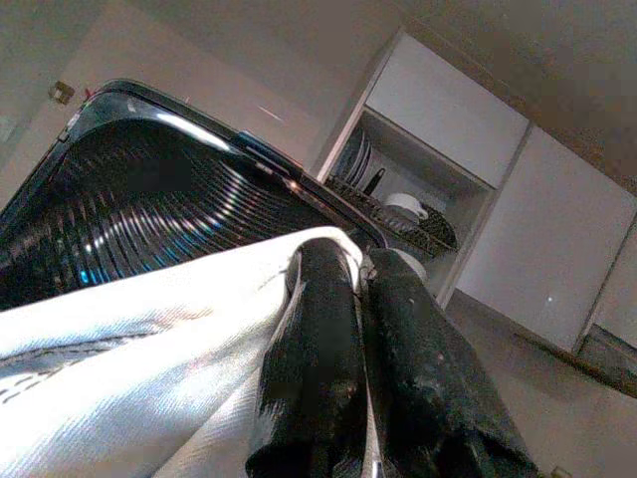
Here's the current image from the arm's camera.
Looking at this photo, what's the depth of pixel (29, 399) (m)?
Looks like 0.071 m.

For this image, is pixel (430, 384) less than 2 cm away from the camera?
No.

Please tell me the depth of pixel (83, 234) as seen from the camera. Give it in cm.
It's roughly 46.1 cm from the lens.

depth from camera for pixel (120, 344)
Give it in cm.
That's 8.3 cm.

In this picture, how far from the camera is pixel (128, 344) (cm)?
Close to 8.1 cm.

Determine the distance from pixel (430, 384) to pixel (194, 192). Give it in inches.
It's about 21.5 in.

